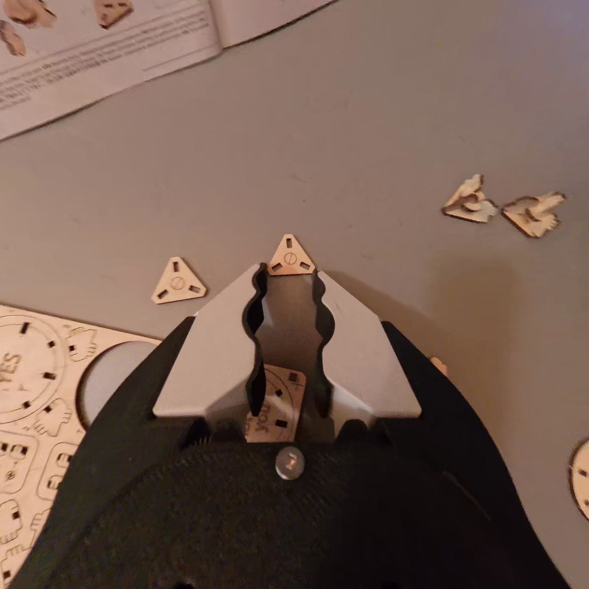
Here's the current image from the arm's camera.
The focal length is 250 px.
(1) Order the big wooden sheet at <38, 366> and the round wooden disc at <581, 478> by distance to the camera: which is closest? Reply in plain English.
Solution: The big wooden sheet, I think.
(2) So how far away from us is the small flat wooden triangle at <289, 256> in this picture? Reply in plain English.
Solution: Around 156 millimeters.
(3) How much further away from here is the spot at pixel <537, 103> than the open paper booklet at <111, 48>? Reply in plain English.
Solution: About 52 millimeters.
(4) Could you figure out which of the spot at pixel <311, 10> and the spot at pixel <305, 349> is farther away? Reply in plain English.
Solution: My answer is the spot at pixel <311, 10>.
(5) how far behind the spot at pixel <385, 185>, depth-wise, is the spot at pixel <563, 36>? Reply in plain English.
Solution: Just about 44 millimeters.
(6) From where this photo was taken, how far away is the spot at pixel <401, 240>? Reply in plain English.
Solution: It's roughly 167 millimeters from the lens.
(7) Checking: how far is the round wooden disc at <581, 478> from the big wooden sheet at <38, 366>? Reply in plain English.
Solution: The distance is about 314 millimeters.
